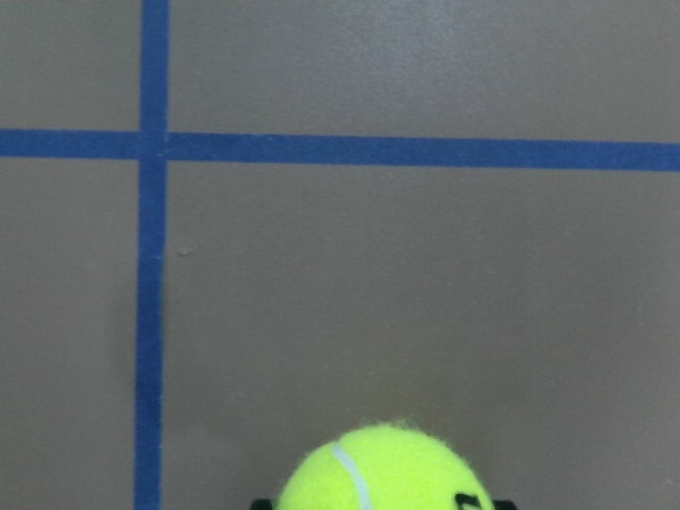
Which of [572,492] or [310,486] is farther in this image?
[572,492]

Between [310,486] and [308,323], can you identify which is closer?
[310,486]

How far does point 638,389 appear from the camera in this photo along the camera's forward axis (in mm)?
192

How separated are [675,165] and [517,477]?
0.137 m

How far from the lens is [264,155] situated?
195mm

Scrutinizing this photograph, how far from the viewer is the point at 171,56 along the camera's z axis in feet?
0.642

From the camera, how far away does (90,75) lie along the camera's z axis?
19.7 cm

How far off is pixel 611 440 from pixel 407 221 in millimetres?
118

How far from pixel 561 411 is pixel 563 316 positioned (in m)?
0.038

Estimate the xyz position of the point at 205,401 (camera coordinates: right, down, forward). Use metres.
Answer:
(-0.054, 0.059, 0.197)

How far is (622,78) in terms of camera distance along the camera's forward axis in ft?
0.626

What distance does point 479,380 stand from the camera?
19.4cm

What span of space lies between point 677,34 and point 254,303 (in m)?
0.197

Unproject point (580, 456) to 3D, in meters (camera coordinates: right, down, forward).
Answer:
(0.095, 0.080, 0.193)

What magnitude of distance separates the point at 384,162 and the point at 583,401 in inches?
4.83

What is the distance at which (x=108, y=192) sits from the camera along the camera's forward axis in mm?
197

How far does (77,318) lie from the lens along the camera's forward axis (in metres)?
0.198

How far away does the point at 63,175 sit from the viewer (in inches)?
7.78

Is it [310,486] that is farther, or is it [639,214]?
[639,214]

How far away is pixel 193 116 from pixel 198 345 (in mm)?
92

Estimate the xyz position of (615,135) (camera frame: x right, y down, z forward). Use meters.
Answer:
(0.108, -0.046, 0.191)
